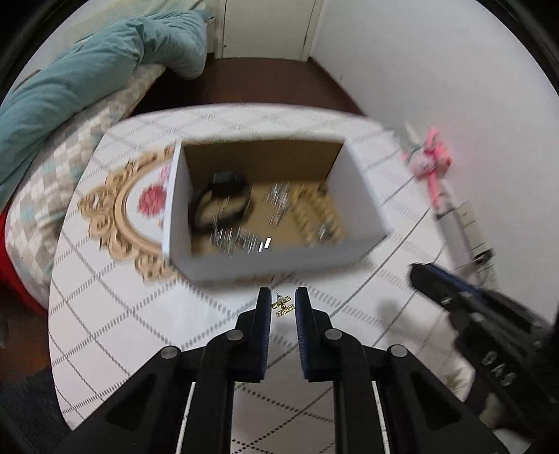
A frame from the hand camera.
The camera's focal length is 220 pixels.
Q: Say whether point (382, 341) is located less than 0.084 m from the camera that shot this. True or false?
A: False
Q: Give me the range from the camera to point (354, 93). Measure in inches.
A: About 45.1 in
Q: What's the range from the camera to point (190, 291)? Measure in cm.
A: About 18.6 cm
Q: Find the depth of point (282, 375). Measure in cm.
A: About 16.5 cm
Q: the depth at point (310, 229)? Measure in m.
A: About 0.232 m
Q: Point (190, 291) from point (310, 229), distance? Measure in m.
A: About 0.139 m
